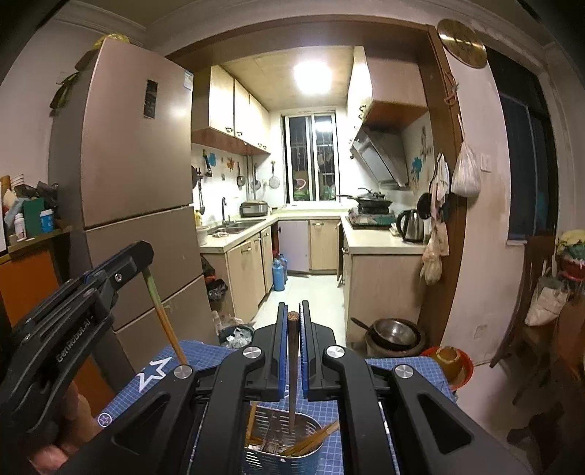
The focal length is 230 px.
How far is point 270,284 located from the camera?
246.4 cm

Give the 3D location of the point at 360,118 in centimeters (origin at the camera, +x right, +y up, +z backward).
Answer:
(54.7, 103.7, -152.4)

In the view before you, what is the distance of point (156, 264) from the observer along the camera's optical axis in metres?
0.760

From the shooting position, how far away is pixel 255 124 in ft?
7.691

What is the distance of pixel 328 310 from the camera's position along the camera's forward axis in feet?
6.914

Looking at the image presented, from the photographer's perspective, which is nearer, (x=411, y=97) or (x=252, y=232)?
(x=411, y=97)

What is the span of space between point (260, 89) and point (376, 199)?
1.799 metres

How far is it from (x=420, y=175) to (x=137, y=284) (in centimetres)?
178.4

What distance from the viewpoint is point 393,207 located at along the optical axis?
2.130 m

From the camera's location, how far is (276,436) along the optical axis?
264 millimetres

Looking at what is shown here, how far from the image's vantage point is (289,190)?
3.272 m

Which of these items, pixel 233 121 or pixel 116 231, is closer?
pixel 116 231

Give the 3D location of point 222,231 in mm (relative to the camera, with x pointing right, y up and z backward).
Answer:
(-639, 164, -2003)

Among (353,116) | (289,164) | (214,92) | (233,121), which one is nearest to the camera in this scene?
(214,92)

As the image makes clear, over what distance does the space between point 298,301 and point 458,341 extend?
63.71 inches

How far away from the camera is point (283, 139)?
3.006 metres

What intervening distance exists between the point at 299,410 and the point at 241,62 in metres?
2.300
